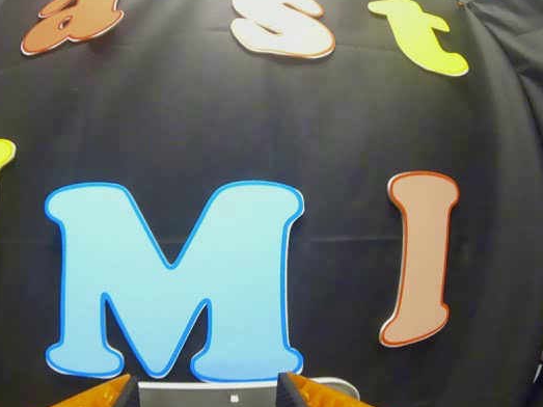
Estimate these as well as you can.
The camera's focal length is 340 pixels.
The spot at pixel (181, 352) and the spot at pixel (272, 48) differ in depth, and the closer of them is the spot at pixel (181, 352).
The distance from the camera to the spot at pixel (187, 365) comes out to 36 cm.
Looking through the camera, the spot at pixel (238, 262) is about 39 cm away.
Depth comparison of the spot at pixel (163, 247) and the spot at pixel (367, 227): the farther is the spot at pixel (367, 227).
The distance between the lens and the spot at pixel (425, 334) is 46 cm.
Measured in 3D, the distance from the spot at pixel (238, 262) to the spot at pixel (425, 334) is 34 cm.
